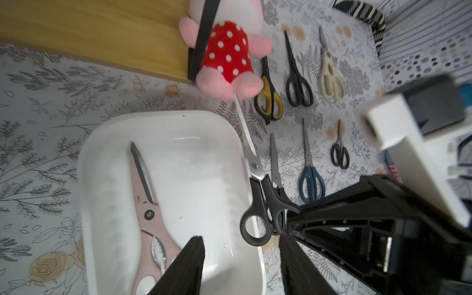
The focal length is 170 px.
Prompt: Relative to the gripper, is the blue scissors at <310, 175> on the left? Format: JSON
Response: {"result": false}

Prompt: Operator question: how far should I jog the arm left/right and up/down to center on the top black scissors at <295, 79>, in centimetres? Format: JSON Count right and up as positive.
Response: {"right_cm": 12.6, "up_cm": 5.0}

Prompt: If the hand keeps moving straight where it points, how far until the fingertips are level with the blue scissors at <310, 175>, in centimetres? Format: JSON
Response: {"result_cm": 21.8}

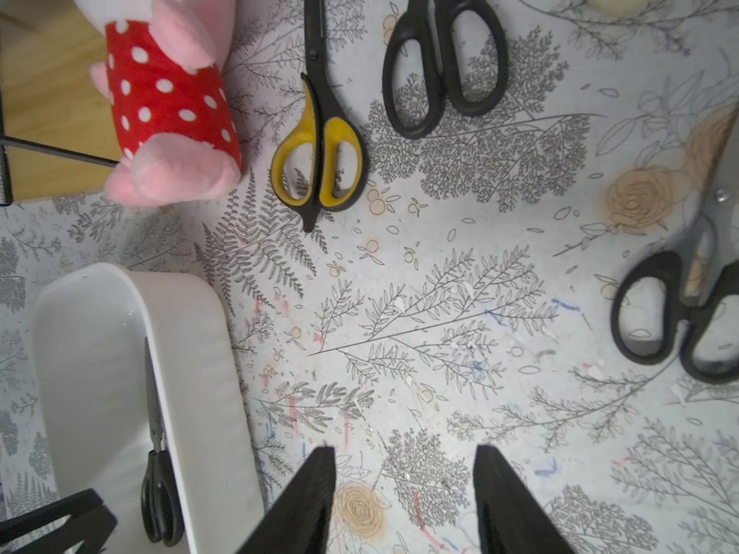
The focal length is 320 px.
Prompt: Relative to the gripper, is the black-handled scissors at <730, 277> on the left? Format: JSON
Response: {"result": false}

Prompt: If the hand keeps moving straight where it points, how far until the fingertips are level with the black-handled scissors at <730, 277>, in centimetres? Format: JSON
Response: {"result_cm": 6.6}

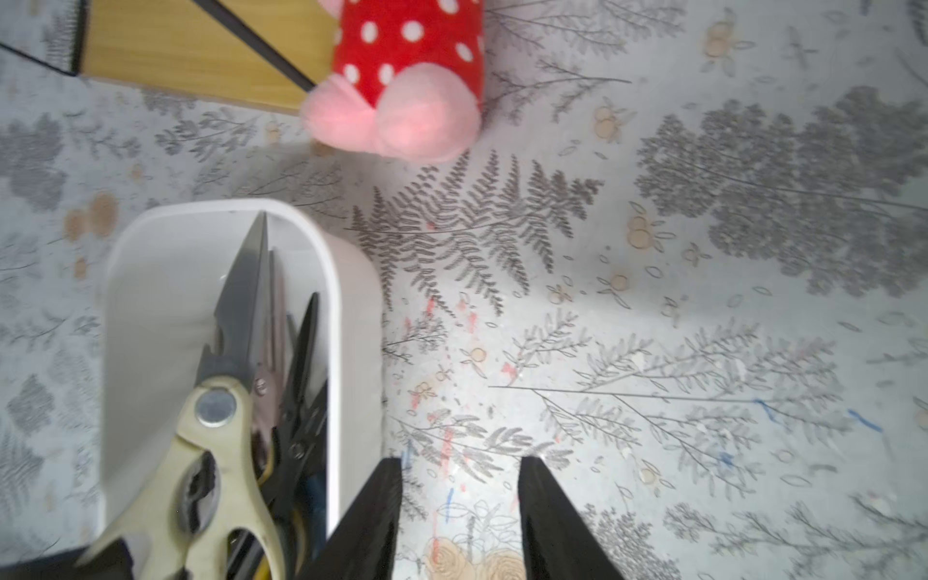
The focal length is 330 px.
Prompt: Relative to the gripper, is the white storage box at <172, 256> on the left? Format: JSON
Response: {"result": true}

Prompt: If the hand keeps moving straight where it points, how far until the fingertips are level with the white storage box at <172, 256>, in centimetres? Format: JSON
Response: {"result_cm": 13.9}

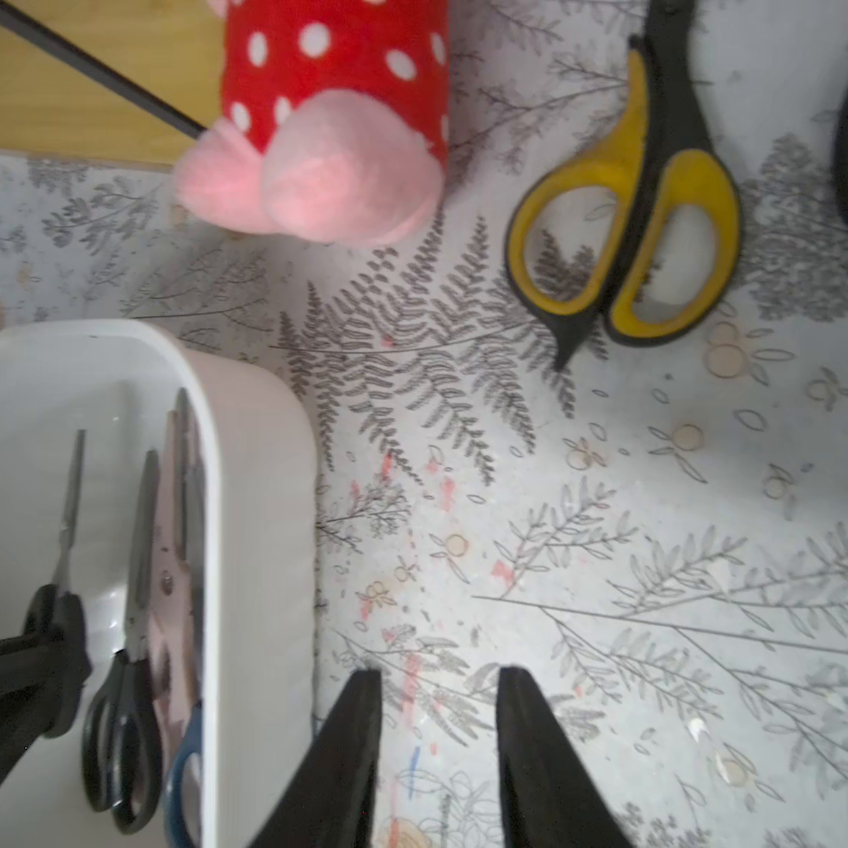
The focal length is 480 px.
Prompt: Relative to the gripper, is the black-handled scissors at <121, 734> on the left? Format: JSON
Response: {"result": true}

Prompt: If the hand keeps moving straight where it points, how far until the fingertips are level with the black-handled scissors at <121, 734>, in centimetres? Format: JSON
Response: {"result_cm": 8.1}

